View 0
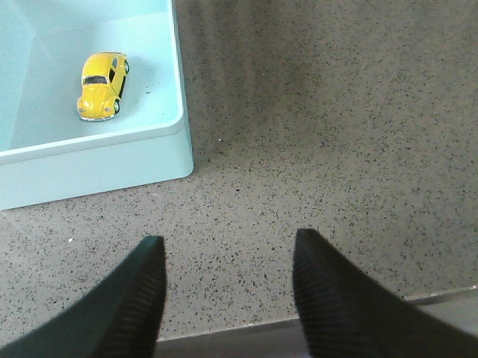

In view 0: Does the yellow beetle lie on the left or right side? left
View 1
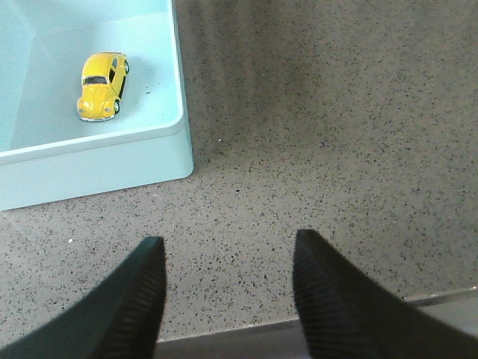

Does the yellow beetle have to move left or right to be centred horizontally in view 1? right
